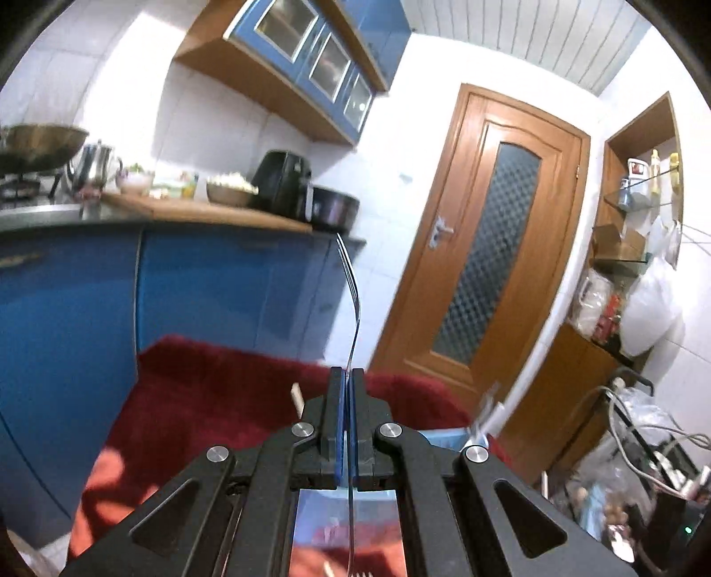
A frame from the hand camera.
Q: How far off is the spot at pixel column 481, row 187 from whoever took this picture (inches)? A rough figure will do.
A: About 50 in.
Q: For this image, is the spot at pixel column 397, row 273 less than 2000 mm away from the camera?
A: Yes.
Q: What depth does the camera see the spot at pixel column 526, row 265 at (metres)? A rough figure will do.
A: About 1.25 m.
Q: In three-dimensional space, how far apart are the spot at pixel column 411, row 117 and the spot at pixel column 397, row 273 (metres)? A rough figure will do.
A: About 0.94 m.
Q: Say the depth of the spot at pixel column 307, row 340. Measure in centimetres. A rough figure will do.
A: About 138 cm.
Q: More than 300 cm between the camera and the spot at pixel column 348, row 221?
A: No.
